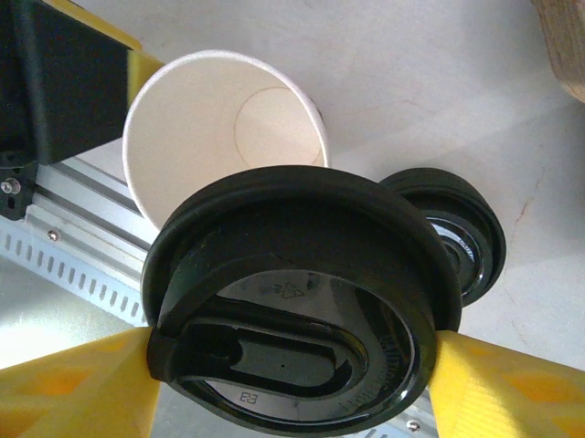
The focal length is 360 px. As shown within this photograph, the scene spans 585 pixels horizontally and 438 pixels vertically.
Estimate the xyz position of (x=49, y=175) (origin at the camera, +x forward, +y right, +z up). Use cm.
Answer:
(29.3, -19.8, 3.6)

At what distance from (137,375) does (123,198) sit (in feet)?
0.776

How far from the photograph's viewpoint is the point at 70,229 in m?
0.306

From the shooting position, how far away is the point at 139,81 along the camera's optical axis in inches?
5.81

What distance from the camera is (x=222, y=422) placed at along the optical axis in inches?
14.18

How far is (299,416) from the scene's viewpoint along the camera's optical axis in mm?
104

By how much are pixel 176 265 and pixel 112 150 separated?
217mm

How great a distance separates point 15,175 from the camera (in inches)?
11.30

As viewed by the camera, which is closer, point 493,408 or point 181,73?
point 493,408

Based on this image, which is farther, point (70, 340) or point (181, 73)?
point (70, 340)

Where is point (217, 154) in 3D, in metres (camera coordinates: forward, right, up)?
(0.236, -0.048, 0.042)

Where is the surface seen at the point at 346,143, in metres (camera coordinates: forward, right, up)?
(0.238, 0.037, 0.050)

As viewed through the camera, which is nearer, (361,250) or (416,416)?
(361,250)

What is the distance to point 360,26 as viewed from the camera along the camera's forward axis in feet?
0.699

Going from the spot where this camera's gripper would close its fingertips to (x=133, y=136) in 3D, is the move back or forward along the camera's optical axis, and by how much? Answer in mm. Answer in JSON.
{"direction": "forward", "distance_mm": 57}

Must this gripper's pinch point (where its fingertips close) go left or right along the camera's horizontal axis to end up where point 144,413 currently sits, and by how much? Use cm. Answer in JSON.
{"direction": "left", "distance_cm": 3.5}

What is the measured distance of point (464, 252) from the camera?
0.647 feet

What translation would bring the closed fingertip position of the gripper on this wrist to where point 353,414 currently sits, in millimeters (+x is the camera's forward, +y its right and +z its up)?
(8, 16, -22)

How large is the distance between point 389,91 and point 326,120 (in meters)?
0.043

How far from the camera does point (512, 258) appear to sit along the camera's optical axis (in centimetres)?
24.3

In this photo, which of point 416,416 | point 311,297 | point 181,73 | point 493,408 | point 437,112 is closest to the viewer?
point 493,408

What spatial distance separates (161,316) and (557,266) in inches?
10.25

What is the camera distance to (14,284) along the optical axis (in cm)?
34.3

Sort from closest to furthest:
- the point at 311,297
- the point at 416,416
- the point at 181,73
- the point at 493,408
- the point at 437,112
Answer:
the point at 493,408 < the point at 311,297 < the point at 181,73 < the point at 437,112 < the point at 416,416

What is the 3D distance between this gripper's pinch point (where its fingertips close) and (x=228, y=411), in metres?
0.032

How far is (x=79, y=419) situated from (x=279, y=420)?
0.064 meters

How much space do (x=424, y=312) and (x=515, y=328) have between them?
23.0 cm
